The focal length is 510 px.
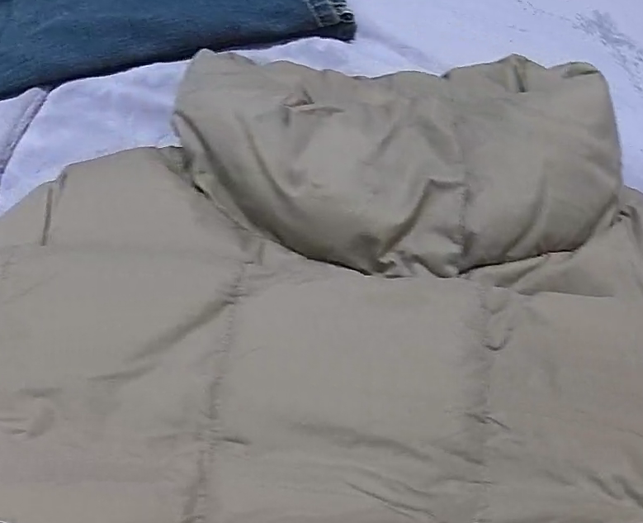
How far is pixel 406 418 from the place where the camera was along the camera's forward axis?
0.17 m

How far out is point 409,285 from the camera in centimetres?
20.6

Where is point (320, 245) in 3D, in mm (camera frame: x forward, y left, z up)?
(220, 0, 7)

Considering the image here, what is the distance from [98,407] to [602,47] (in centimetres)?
61.2

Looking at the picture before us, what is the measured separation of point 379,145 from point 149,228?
0.11 meters

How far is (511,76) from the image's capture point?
0.904ft

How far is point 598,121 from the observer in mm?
230

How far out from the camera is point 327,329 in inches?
7.40

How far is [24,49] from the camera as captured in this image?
0.34m

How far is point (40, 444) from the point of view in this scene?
14.8cm

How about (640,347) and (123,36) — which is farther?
(123,36)

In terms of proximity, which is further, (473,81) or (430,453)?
(473,81)

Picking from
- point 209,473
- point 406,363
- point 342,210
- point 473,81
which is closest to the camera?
point 209,473

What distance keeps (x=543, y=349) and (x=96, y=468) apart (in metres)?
0.18

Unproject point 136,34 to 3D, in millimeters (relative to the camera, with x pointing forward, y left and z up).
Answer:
(351, 130, 182)

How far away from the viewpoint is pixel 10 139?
293 millimetres

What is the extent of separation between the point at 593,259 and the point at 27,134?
0.34 meters
